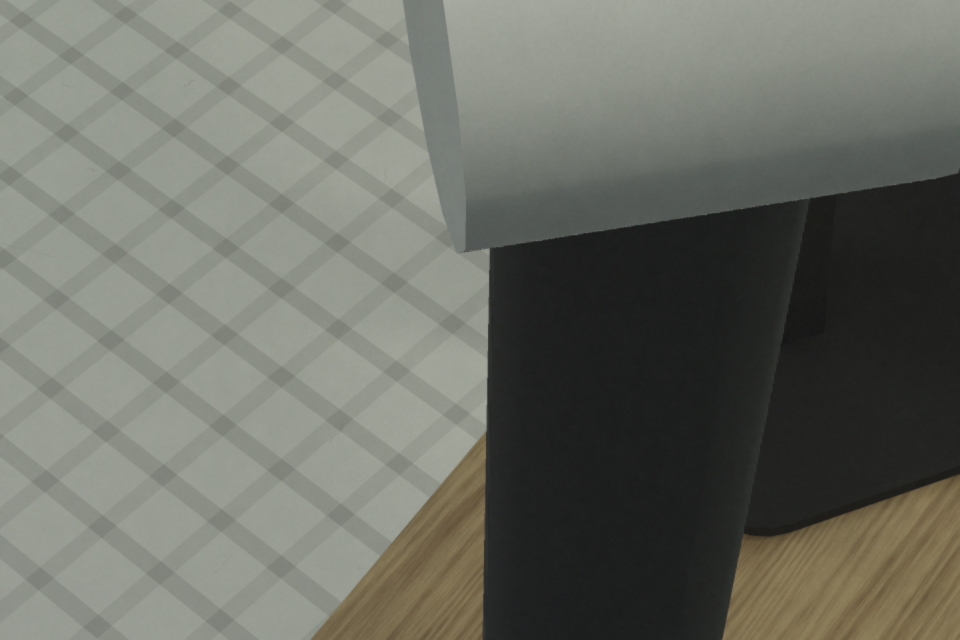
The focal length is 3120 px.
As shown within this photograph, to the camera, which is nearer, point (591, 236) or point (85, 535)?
point (591, 236)

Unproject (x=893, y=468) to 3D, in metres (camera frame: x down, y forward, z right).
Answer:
(0.060, 1.261, 0.167)

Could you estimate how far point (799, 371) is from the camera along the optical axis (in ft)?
4.246

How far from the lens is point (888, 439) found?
4.169ft

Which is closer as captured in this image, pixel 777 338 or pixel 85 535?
pixel 777 338

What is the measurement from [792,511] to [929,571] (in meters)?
0.059

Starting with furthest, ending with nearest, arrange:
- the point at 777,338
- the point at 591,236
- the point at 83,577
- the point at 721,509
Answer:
the point at 83,577
the point at 721,509
the point at 777,338
the point at 591,236

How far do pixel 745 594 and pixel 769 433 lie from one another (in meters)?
0.074

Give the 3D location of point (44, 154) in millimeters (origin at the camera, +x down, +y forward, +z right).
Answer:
(-74, 1397, -195)

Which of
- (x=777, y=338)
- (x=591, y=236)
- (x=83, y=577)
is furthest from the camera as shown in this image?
(x=83, y=577)

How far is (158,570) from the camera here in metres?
1.253

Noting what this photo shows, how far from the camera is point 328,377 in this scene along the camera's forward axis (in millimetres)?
1313

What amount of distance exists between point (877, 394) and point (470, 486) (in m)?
0.172

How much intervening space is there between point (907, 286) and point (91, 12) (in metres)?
0.406

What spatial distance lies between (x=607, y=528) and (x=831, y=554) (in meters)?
0.616

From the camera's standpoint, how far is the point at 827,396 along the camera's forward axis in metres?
1.286

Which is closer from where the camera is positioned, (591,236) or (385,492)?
(591,236)

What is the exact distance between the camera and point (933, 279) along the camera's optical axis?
1.323 metres

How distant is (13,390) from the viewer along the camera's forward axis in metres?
1.313

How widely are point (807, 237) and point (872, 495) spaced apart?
0.107 m

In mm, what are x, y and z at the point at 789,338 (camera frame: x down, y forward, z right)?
(8, 1301, 129)

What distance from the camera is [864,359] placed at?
1.297m

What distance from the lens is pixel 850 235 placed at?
1.340 metres
